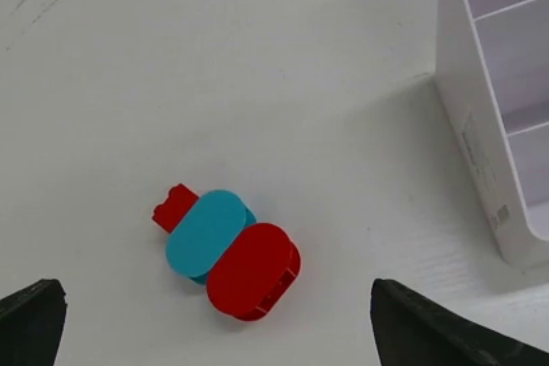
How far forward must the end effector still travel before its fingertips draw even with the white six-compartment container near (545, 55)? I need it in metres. 0.159 m
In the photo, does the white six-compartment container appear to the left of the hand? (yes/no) no
